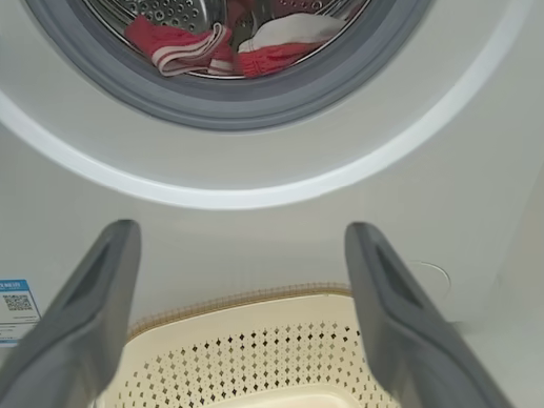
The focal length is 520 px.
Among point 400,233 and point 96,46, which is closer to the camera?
point 96,46

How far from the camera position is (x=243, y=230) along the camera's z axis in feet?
1.550

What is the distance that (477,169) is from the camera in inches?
17.87

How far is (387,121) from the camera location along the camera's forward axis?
430 mm

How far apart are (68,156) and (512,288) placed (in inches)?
22.23

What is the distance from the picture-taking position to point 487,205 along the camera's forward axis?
48.5 cm

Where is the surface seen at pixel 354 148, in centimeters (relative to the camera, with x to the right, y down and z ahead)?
(7.0, -4.7, 44.4)

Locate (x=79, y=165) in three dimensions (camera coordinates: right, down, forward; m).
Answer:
(-0.159, -0.031, 0.420)

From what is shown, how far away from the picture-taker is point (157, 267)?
493mm

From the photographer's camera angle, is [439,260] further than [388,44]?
Yes

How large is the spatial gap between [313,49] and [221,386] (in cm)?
32.9

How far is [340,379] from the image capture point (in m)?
0.539

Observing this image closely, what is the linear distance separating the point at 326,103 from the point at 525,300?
1.397 ft

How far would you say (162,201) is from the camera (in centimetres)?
44.2

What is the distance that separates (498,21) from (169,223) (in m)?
0.313

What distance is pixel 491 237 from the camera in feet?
1.684

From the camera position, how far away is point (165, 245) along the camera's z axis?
476mm

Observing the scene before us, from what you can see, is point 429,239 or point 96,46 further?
point 429,239

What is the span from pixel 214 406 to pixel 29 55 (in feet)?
1.190

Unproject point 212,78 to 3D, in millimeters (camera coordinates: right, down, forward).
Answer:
(-52, -108, 439)

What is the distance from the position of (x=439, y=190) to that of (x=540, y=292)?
12.42 inches
